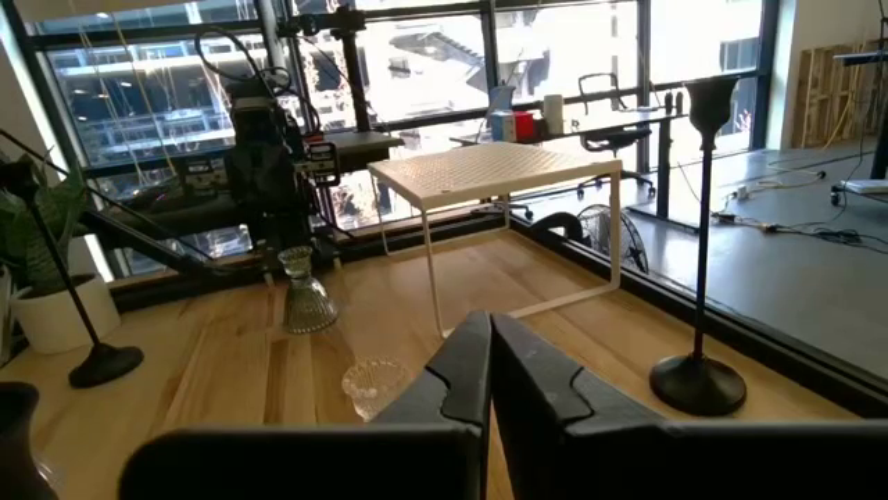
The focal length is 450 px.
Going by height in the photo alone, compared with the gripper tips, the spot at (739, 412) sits lower.
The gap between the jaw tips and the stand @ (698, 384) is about 30.9 cm.
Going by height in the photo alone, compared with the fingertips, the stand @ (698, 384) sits lower.
